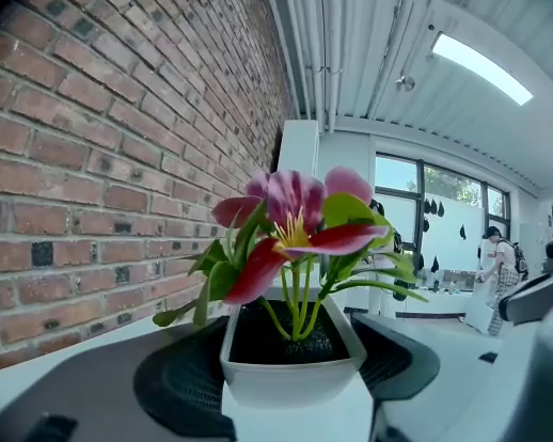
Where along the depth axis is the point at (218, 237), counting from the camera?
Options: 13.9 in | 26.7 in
26.7 in
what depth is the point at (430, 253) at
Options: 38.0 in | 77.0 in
77.0 in
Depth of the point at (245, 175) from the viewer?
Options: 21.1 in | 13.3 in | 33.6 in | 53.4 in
33.6 in
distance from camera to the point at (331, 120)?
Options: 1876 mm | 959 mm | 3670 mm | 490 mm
1876 mm
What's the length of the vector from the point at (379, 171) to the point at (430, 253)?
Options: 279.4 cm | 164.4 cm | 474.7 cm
164.4 cm
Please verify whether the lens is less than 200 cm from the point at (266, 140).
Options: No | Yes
Yes
